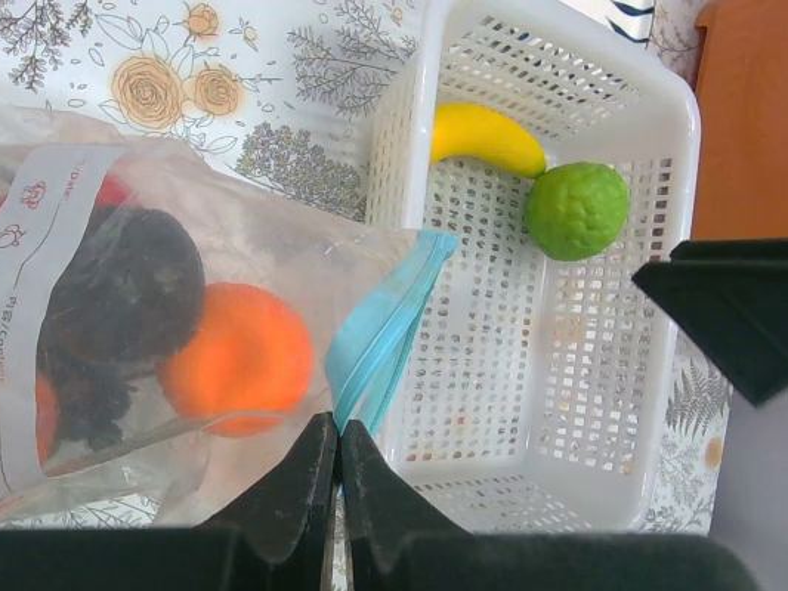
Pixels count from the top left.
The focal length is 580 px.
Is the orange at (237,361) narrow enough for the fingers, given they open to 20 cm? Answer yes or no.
yes
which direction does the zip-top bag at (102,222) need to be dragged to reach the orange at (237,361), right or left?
right
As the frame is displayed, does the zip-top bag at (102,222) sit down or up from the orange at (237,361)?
up
